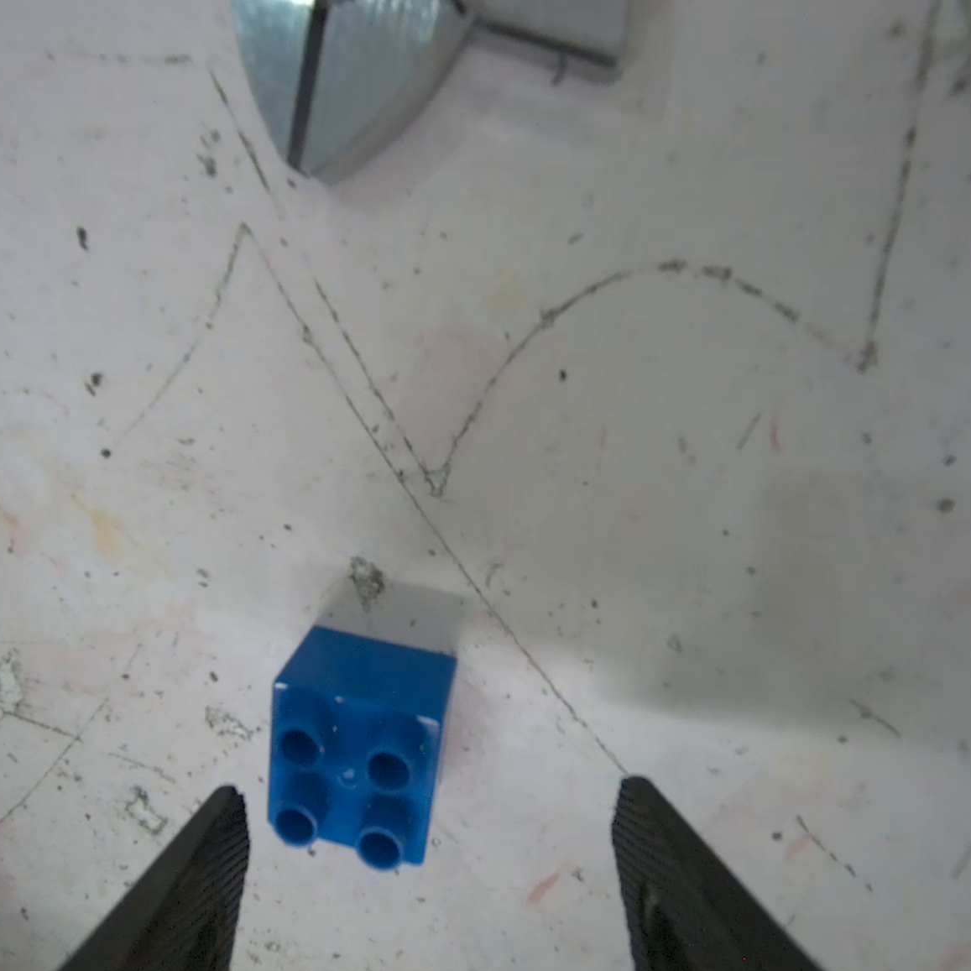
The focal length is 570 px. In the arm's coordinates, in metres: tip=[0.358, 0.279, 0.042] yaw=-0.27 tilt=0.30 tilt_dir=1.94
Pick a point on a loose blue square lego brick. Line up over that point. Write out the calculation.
Loose blue square lego brick: pixel (359, 759)
Where the gripper would land: (435, 788)
Error right in the picture ≈ -0.014 m
Error up in the picture ≈ 0.005 m
Picture right, in the arm's axes = (cos(yaw), sin(yaw)) = (cos(-0.27), sin(-0.27)) = (0.964, -0.267)
Picture up, in the arm's axes = (-sin(yaw), cos(yaw)) = (0.267, 0.964)
Move = error right · picture right + error up · picture up = -0.014 · (0.964, -0.267) + 0.005 · (0.267, 0.964) = (-0.012, 0.009) m
Target = tip + move = (0.358, 0.279) + (-0.012, 0.009) = (0.346, 0.288) m
Distance to move = √((-0.012)² + 0.009²) = 0.015 m
Already lined up (within 0.02 m)? 0.015 < 0.02, so yes
